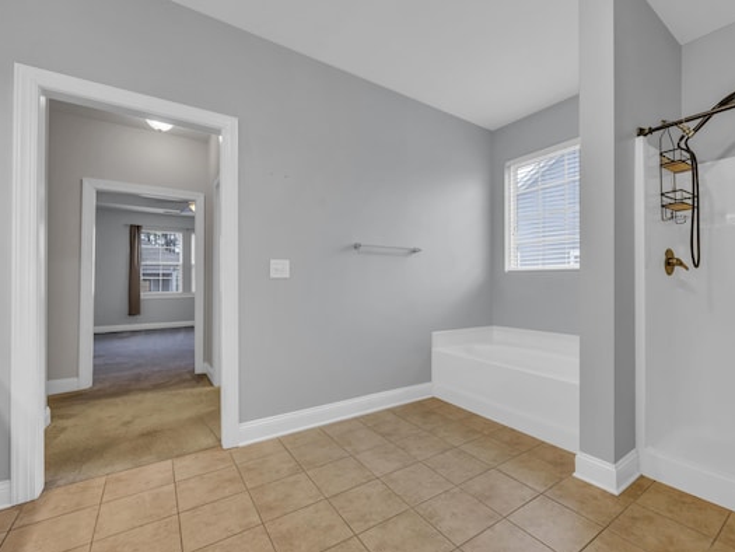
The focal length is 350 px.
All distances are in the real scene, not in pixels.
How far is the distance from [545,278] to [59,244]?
436cm

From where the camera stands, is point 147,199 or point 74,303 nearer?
point 74,303

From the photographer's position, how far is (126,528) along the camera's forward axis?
4.93ft

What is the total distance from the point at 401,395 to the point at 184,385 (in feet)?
7.10

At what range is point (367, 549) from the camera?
4.27ft

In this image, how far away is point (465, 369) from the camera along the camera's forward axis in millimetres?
2703

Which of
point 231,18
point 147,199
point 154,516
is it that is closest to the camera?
point 154,516

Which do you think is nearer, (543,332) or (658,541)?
(658,541)

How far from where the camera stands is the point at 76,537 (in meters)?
1.47

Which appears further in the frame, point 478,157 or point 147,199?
point 147,199

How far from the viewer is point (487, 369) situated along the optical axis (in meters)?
2.50

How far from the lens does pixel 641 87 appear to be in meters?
1.76

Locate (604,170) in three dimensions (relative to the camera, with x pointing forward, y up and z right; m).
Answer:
(1.62, 0.52, 1.17)

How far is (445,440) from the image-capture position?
7.11 ft

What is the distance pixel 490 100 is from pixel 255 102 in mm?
1905

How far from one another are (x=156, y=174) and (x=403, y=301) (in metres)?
3.01

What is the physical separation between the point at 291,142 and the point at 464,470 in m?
2.25

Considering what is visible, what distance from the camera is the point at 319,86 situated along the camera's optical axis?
2.49 m

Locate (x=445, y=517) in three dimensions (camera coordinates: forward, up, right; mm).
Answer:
(1454, -1025, 340)

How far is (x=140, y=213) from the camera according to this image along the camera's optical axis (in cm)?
769

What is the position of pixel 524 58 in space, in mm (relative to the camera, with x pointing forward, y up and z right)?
(2345, 1510, 1099)

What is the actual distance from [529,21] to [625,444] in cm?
241

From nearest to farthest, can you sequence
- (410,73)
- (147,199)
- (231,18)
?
(231,18)
(410,73)
(147,199)
